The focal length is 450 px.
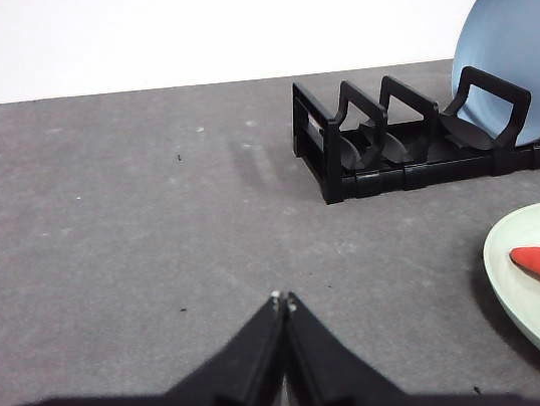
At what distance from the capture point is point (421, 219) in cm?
38.8

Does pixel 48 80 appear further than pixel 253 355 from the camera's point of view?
Yes

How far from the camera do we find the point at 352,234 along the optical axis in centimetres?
37.4

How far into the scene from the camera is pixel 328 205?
16.36 inches

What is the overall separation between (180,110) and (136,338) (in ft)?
1.396

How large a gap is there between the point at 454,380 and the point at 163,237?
24.5 cm

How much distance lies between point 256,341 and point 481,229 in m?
0.327

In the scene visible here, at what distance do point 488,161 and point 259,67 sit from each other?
0.445 metres

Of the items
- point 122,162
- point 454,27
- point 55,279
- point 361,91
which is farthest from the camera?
point 454,27

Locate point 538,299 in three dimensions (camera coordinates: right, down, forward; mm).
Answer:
(176, 64, 294)

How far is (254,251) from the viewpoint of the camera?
0.362m

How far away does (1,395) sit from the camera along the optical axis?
0.259m

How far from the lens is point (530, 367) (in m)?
0.255

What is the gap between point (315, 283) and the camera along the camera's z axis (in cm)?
32.5

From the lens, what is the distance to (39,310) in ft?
1.038

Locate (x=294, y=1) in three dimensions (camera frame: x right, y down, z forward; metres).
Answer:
(0.039, -0.318, 0.732)

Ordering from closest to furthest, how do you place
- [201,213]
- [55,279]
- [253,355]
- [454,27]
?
[253,355] → [55,279] → [201,213] → [454,27]

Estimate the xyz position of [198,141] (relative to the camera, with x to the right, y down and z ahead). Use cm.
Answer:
(-8.7, -7.5, 55.6)

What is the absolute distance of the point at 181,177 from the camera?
0.479 meters

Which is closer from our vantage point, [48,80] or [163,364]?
[163,364]

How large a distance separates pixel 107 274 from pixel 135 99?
41.8 centimetres

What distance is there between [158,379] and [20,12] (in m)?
0.613

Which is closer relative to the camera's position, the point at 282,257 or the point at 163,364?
the point at 163,364
